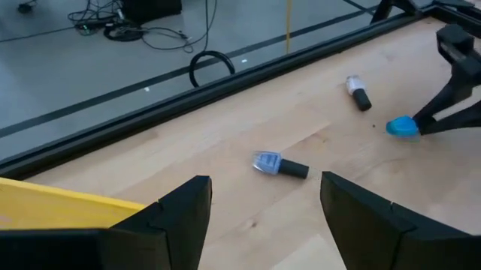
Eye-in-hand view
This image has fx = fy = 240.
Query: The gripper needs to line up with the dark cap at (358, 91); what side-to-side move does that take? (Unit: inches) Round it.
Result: Right 6 inches.
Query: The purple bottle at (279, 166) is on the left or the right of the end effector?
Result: Right.
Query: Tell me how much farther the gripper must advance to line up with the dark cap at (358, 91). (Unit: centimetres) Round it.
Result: 25 centimetres.
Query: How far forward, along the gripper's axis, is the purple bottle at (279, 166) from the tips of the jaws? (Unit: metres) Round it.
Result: 0.14 metres.
